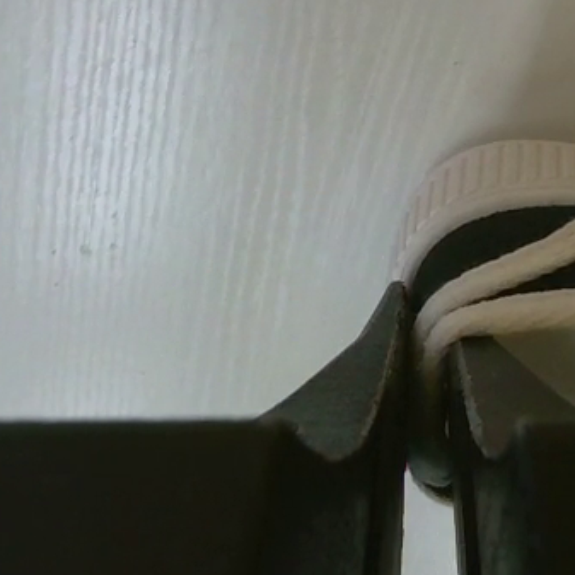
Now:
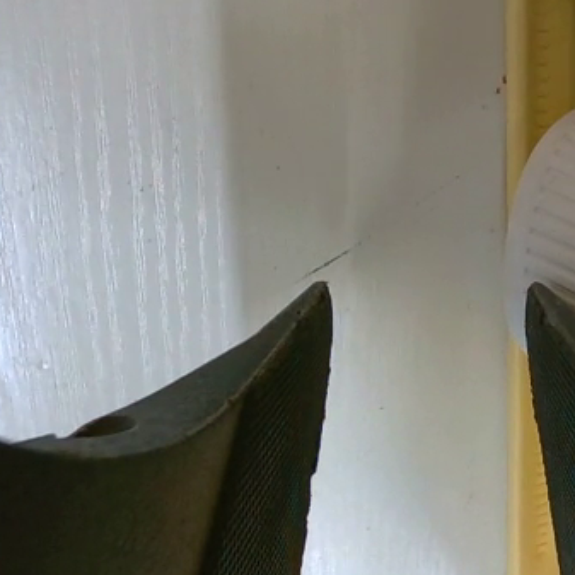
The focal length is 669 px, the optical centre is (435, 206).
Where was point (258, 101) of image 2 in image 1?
[569, 23]
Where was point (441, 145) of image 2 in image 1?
out of view
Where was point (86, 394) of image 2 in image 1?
[353, 208]
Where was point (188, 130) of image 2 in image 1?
[508, 28]
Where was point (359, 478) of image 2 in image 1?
hidden
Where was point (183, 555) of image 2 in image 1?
on the gripper
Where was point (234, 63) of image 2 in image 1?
out of view
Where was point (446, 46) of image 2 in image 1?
out of view
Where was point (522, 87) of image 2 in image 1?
out of view
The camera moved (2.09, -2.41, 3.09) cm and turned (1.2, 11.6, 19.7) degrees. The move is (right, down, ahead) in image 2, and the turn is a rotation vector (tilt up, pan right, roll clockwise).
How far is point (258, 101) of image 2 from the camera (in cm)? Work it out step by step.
Same point in image 1: (569, 23)
Lens distortion: small
With the camera's turn undone = (569, 23) rotated by (-1.2, -11.6, -19.7) degrees = (368, 29)
Parallax in x = 368 − 258 = 110 px
Pixels from centre = 368 − 435 = -67 px
Depth = (focal length × move right − pixels from centre × move ahead) ÷ parallax = (669 × 2.09 − (-67) × 3.09) ÷ 110 = (1398.21 − (-207.03)) ÷ 110 = 1605.24 ÷ 110 = 14.6 cm
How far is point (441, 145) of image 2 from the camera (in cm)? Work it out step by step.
Same point in image 1: out of view, so can't triangulate
Estimated depth ≈ 16.3 cm
